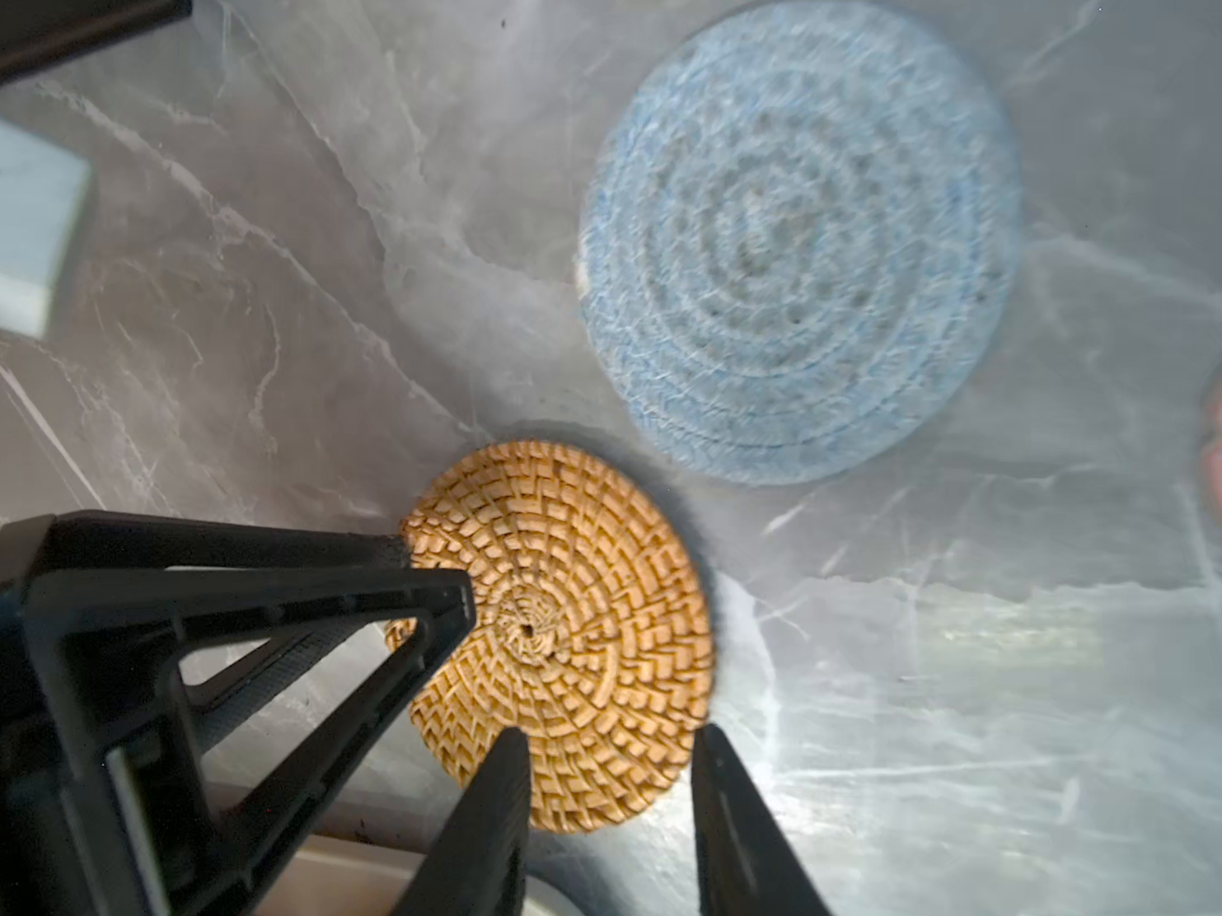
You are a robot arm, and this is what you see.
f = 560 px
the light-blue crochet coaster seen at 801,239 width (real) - 0.104 metres.
